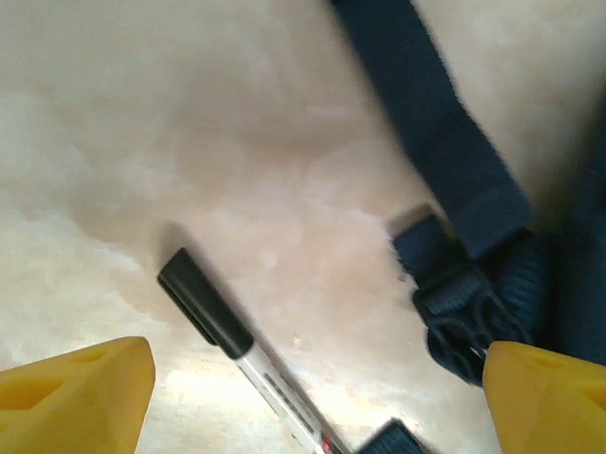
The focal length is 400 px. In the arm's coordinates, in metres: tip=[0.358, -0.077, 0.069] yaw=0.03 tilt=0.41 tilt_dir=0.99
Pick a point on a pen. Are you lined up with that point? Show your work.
Pen: at (215, 318)
Going straight down, the gripper lands at: (283, 291)
Gap right in the picture ≈ -0.024 m
Gap up in the picture ≈ -0.004 m
Picture right, in the arm's axes = (cos(yaw), sin(yaw)) = (cos(0.03), sin(0.03)) = (1.000, 0.030)
Picture up, in the arm's axes = (-sin(yaw), cos(yaw)) = (-0.030, 1.000)
Move = gap right * picture right + gap up * picture up = -0.024 * (1.000, 0.030) + (-0.004) * (-0.030, 1.000) = (-0.024, -0.005) m
New position = tip + move = (0.358, -0.077) + (-0.024, -0.005) = (0.334, -0.082) m
Length of the move = sqrt((-0.024)^2 + (-0.005)^2) = 0.025 m
Lined up (within 0.02 m)? 0.025 >= 0.02, so no
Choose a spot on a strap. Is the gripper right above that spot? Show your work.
Strap: at (433, 121)
Going straight down, the gripper lands at: (283, 291)
Gap right in the picture ≈ 0.049 m
Gap up in the picture ≈ 0.062 m
Picture right, in the arm's axes = (cos(yaw), sin(yaw)) = (cos(0.03), sin(0.03)) = (1.000, 0.030)
Picture up, in the arm's axes = (-sin(yaw), cos(yaw)) = (-0.030, 1.000)
Move = gap right * picture right + gap up * picture up = 0.049 * (1.000, 0.030) + 0.062 * (-0.030, 1.000) = (0.047, 0.063) m
New position = tip + move = (0.358, -0.077) + (0.047, 0.063) = (0.405, -0.014) m
Length of the move = sqrt(0.047^2 + 0.063^2) = 0.079 m
Lined up (within 0.02 m)? 0.079 >= 0.02, so no
